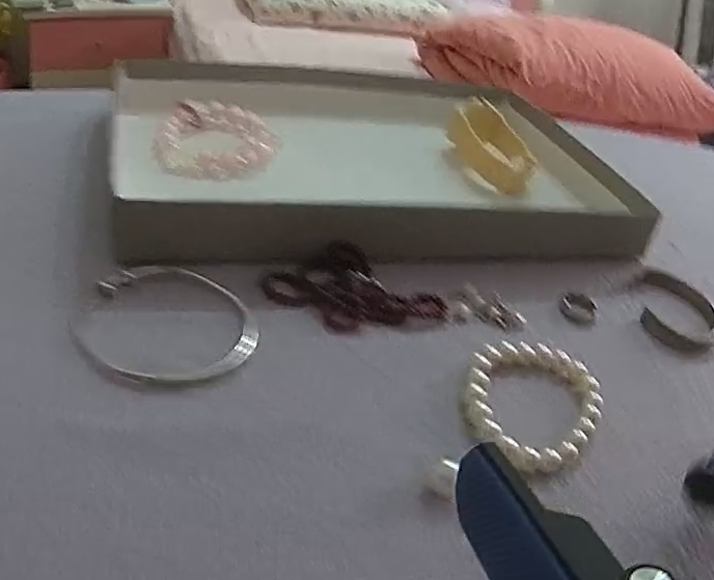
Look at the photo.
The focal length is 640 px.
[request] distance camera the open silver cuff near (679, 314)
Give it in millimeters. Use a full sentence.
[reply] The depth of the open silver cuff near (679, 314) is 352 millimeters.
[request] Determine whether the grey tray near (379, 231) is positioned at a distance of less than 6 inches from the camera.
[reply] No
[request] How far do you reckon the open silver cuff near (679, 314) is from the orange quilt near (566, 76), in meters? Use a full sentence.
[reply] From the open silver cuff near (679, 314) to the orange quilt near (566, 76) it is 1.091 meters.
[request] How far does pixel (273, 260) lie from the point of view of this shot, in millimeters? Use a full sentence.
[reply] The camera sees pixel (273, 260) at a depth of 304 millimeters.
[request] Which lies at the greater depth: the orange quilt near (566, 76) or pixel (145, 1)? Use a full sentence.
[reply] In this photo, of the orange quilt near (566, 76) and pixel (145, 1), the more distant one is pixel (145, 1).
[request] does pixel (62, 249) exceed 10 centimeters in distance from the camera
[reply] Yes
